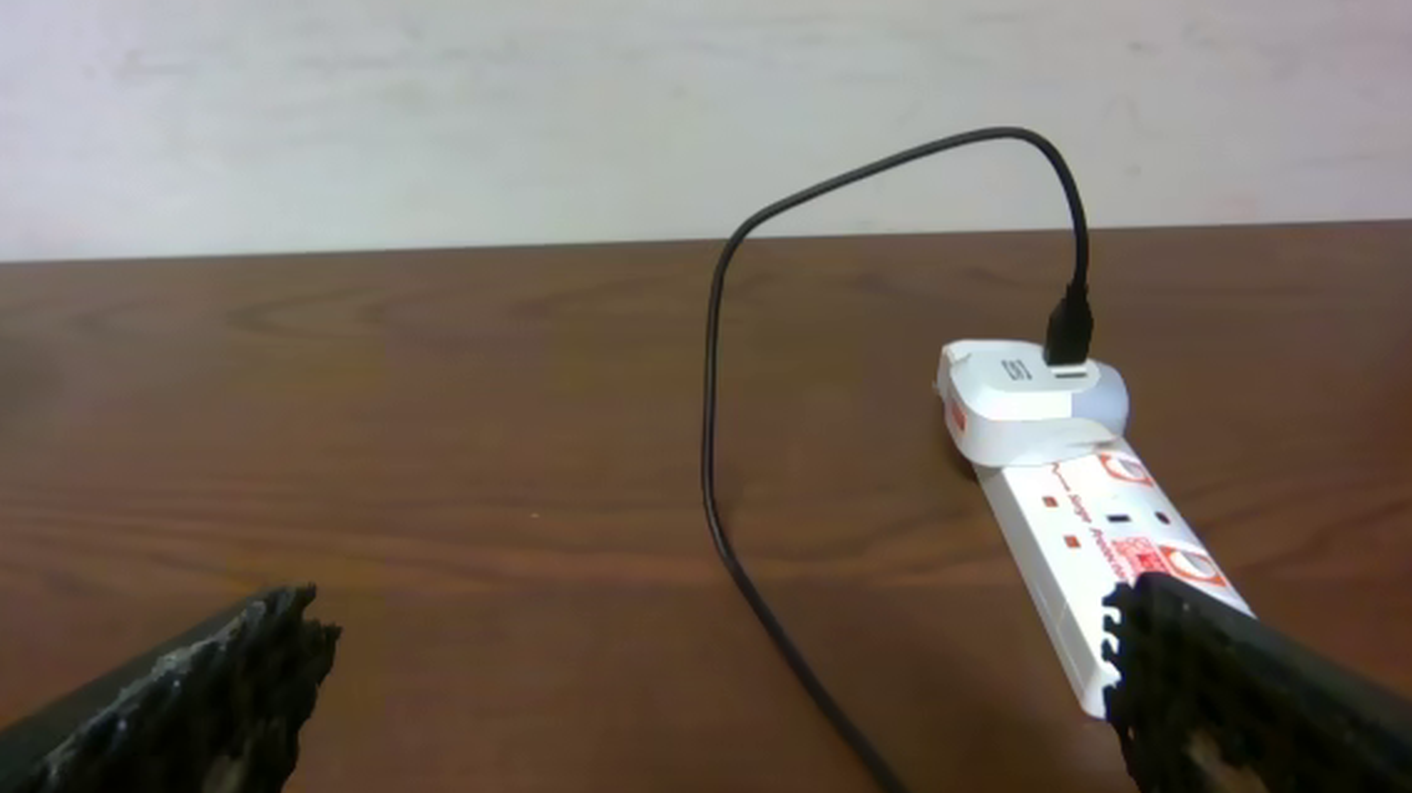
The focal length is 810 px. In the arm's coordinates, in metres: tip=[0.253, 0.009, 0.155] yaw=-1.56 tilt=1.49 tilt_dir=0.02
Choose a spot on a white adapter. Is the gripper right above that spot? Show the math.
White adapter: pixel (1092, 525)
Where the gripper would land: below the image
Offset right in the image ≈ 0.138 m
Offset up in the image ≈ 0.166 m
Image right, in the arm's axes = (cos(yaw), sin(yaw)) = (cos(-1.56), sin(-1.56)) = (0.011, -1.000)
Image up, in the arm's axes = (-sin(yaw), cos(yaw)) = (1.000, 0.011)
Move = offset right × image right + offset up × image up = 0.138 × (0.011, -1.000) + 0.166 × (1.000, 0.011) = (0.168, -0.136) m
Goal = tip + move = (0.253, 0.009) + (0.168, -0.136) = (0.421, -0.127) m
Distance to move = √(0.168² + (-0.136)²) = 0.216 m
Lined up (within 0.02 m)? 0.216 ≥ 0.02, so no
